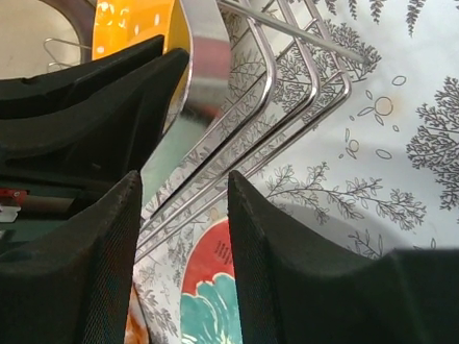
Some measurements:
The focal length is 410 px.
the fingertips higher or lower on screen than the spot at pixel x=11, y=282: higher
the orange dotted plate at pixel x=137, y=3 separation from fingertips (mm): 233
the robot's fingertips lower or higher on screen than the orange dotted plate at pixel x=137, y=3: lower
